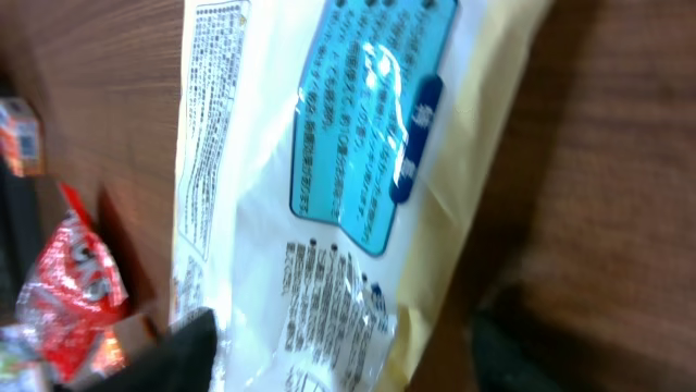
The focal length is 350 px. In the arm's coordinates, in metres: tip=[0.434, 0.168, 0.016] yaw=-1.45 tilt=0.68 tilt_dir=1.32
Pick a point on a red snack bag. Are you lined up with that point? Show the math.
Red snack bag: at (71, 303)
Spot straight below the gripper: (395, 288)
Error right in the picture: about -0.273 m
Error up in the picture: about -0.086 m
Picture right, in the arm's axes = (cos(yaw), sin(yaw)) = (cos(-1.45), sin(-1.45)) = (0.121, -0.993)
Picture up, in the arm's axes = (-sin(yaw), cos(yaw)) = (0.993, 0.121)
Move = error right * picture right + error up * picture up = -0.273 * (0.121, -0.993) + (-0.086) * (0.993, 0.121) = (-0.118, 0.261) m
Goal = tip + move = (0.434, 0.168) + (-0.118, 0.261) = (0.316, 0.429) m
Length of the move = sqrt((-0.118)^2 + 0.261^2) = 0.286 m
Lined up (within 0.02 m)? 0.286 >= 0.02, so no
